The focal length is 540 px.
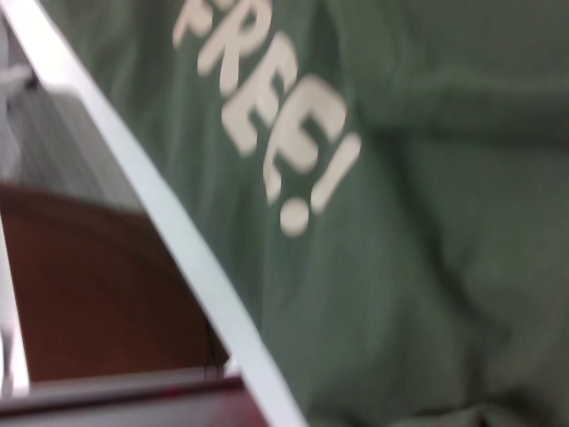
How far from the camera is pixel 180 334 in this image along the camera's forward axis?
88.0cm

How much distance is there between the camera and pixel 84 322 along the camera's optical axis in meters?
0.791

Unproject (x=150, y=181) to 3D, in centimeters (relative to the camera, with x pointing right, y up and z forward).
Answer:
(-8.4, 2.0, 32.7)

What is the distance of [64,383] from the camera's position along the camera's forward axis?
72.9 centimetres

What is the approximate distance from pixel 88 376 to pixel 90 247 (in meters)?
0.218

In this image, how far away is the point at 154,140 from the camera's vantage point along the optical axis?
32.8 centimetres

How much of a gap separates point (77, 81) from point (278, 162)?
0.669 feet

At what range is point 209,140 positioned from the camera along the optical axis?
11.76 inches

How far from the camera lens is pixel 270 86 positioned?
0.275 m

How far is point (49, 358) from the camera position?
72.9 centimetres

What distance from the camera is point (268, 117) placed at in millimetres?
273

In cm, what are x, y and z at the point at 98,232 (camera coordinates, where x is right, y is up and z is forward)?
(-32.2, -3.0, 90.9)

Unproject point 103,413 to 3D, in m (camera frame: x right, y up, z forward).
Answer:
(-0.226, -0.241, 0.659)

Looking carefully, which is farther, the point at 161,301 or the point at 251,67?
the point at 161,301

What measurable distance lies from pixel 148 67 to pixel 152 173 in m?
0.070

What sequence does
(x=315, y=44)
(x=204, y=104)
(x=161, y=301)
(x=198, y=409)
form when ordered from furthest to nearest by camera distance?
(x=161, y=301), (x=198, y=409), (x=204, y=104), (x=315, y=44)

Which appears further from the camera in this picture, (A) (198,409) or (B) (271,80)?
(A) (198,409)

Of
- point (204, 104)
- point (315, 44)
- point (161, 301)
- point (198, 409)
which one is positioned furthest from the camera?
point (161, 301)

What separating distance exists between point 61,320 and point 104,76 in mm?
516

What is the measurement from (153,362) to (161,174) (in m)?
0.571

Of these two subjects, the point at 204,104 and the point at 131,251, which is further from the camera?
the point at 131,251

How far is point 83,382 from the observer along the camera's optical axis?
74.8 cm

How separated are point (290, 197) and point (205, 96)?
89 mm
